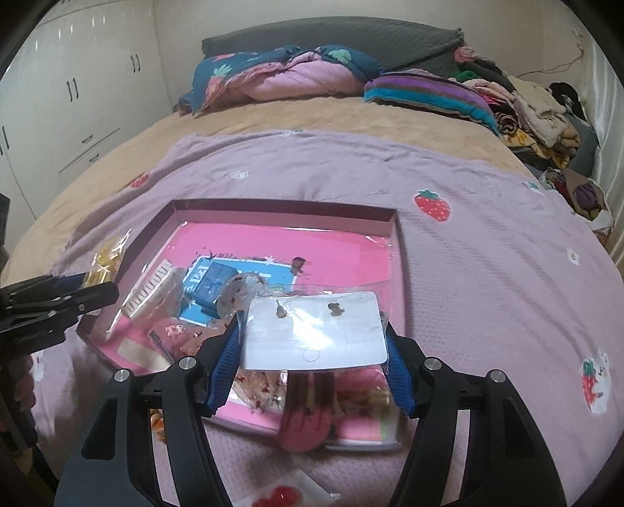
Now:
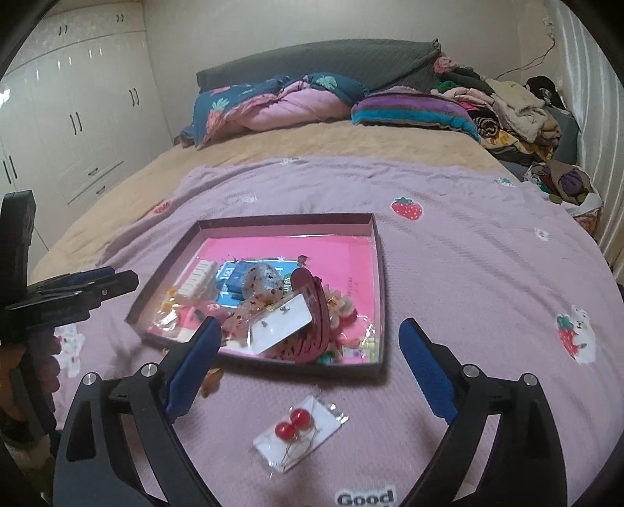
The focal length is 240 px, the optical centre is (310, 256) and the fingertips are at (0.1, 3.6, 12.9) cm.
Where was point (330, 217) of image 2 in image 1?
[339, 208]
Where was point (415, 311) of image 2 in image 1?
[441, 344]
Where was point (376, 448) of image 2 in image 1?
out of view
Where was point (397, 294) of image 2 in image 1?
[422, 322]
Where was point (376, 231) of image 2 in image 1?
[401, 235]
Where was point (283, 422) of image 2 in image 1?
[264, 499]
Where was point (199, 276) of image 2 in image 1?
[165, 274]
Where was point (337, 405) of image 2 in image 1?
[332, 479]
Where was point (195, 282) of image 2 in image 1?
[160, 281]
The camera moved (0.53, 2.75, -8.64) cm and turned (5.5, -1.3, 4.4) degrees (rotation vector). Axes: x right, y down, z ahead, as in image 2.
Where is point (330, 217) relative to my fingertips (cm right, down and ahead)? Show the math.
In image 1: (339, 208)
Lens distortion: small
Without the rotation = (339, 208) rotated by (-5.5, 1.3, -4.4) degrees = (341, 229)
Parallax in y = 229 - 217 = 12 px
Pixels from centre = 229 - 256 = -27 px
Depth = (focal length * move down - pixels from centre * move ahead) / parallax = (240 * 2.75 - (-27) * (-8.64)) / 12 = (660 - 233.28) / 12 = 426.72 / 12 = 35.6 cm
Right of the camera = (x - centre x) * depth / focal length = (330 - 310) * 35.6 / 240 = 3.0 cm
Down from the camera = (y - centre y) * depth / focal length = (217 - 256) * 35.6 / 240 = -5.8 cm
From the fingertips = (right, down, depth) - fingertips = (3.0, -5.8, 35.6) - (0.1, 3.6, 12.9) = (2.9, -9.4, 22.7) cm
Between the fingers? no
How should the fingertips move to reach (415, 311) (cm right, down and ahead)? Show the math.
In image 1: (441, 344)
Lens distortion: too large to triangulate
Estimated depth ~ 24.2 cm
Right of the camera ~ 11.6 cm
Down from the camera ~ 6.0 cm
From the fingertips = (right, down, depth) - fingertips = (11.6, 6.0, 24.2) - (0.1, 3.6, 12.9) = (11.5, 2.4, 11.3) cm
Between the fingers? no
